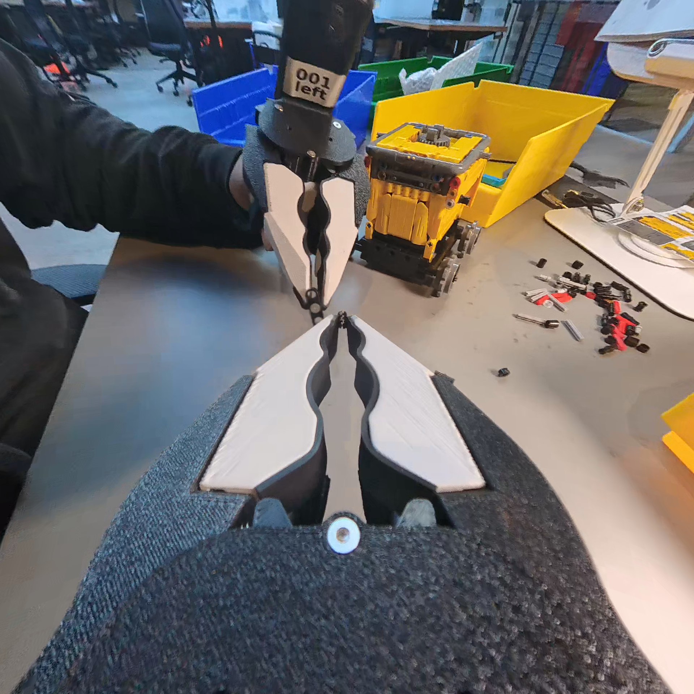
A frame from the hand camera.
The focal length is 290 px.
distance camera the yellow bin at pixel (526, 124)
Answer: 498 mm
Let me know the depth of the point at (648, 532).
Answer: 162 mm
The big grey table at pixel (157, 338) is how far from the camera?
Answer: 249 mm
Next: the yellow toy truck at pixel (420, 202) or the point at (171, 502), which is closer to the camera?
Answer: the point at (171, 502)
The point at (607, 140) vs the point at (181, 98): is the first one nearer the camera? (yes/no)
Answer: yes
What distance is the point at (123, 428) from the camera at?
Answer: 195 mm
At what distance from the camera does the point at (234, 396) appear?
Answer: 87 mm
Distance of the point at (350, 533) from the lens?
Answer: 53 mm
